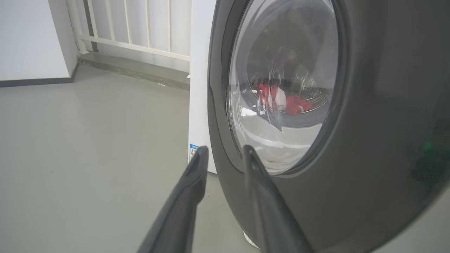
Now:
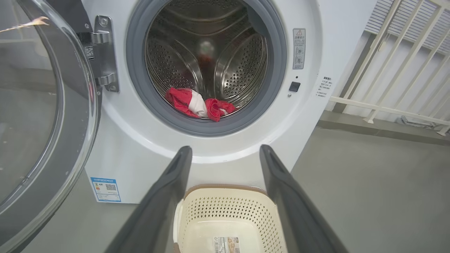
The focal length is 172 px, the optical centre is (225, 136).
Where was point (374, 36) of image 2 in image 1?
out of view
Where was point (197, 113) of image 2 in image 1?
[278, 106]
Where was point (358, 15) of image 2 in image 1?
out of view
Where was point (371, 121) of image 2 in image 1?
out of view
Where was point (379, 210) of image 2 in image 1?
out of view
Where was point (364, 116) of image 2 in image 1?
out of view
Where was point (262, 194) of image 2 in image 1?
hidden
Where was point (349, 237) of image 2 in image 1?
out of view
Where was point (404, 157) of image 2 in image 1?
out of view
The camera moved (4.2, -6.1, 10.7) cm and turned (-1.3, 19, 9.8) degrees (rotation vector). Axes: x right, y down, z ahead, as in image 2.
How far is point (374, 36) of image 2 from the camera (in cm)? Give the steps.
Match in image 1: out of view, so can't triangulate
Depth ≈ 127.9 cm
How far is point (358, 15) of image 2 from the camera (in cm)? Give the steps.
Match in image 1: out of view, so can't triangulate
Depth ≈ 32.6 cm
